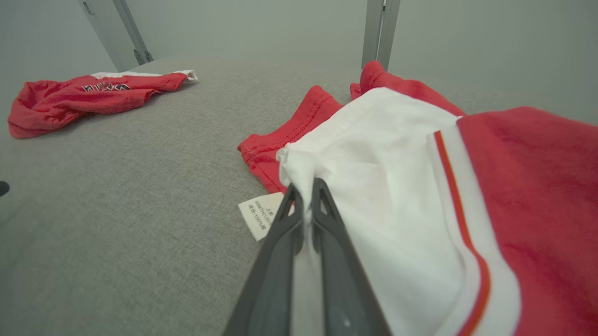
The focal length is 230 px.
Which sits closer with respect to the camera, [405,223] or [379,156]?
[405,223]

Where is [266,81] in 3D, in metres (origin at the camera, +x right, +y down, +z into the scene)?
(-0.043, -0.117, 0.316)

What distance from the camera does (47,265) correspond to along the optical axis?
0.514 feet

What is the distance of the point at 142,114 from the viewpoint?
11.00 inches

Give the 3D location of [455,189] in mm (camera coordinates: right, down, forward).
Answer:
(74, 11, 108)

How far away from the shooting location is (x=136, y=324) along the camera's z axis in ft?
0.410

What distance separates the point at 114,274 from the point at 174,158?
102 mm

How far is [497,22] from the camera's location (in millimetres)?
452

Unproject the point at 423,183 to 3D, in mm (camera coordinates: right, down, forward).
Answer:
(65, 8, 119)

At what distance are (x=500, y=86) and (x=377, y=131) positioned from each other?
1.904 ft

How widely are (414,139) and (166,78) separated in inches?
12.58

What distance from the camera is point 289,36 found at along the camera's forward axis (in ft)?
2.204

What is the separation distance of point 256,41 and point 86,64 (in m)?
0.536

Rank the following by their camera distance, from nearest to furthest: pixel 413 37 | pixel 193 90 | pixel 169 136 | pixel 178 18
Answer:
pixel 169 136, pixel 193 90, pixel 413 37, pixel 178 18

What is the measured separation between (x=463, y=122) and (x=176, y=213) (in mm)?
189

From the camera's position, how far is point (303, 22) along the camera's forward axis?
2.063ft

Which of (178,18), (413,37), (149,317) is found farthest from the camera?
(178,18)

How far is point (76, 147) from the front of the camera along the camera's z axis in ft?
0.809

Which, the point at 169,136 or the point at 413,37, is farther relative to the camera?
the point at 413,37

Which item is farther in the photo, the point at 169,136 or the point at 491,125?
the point at 169,136

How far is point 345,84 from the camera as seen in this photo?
0.975 feet

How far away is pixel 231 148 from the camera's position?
0.213 m

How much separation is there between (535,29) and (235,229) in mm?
662
